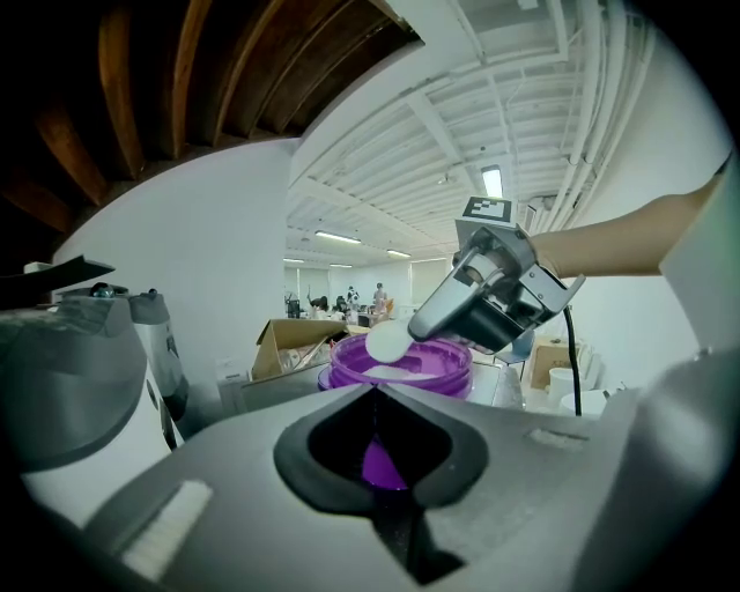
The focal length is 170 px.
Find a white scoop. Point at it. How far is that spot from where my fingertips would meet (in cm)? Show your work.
Where the fingertips would meet: at (383, 378), depth ~ 11.0 cm
White scoop: at (390, 339), depth ~ 17.5 cm
Ahead = object depth - fingertip depth = 17.5 - 11.0 = 6.5 cm
Right of the fingertips ~ 1.1 cm
Down from the fingertips ~ -1.1 cm
Total distance = sqrt(ahead**2 + right**2 + down**2) = sqrt(6.5**2 + 1.1**2 + (-1.1)**2) = 6.7 cm
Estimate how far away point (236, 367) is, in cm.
76.7
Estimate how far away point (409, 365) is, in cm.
26.6
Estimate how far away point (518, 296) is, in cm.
13.2
